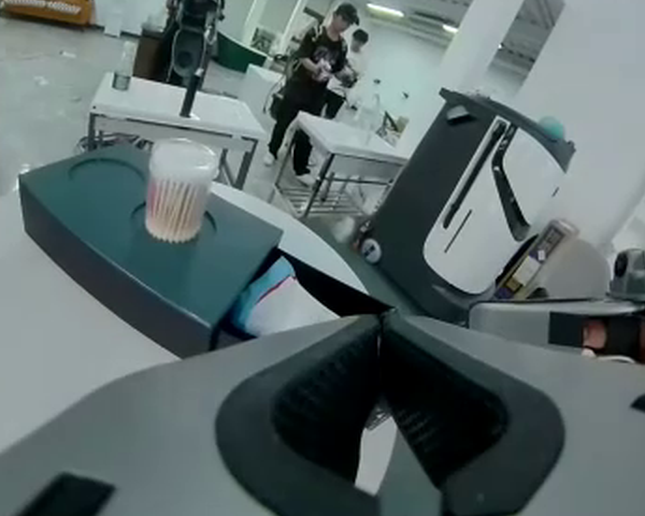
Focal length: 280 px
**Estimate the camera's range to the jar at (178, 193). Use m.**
Approximately 0.230 m.

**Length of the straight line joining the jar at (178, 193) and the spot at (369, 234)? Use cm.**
About 146.6 cm apart.

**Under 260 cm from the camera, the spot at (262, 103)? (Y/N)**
N

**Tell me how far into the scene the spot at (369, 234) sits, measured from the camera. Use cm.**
Roughly 164.0 cm from the viewpoint.

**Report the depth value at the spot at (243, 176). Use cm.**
Depth: 134.0 cm.

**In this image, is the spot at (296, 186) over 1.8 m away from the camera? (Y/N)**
Y

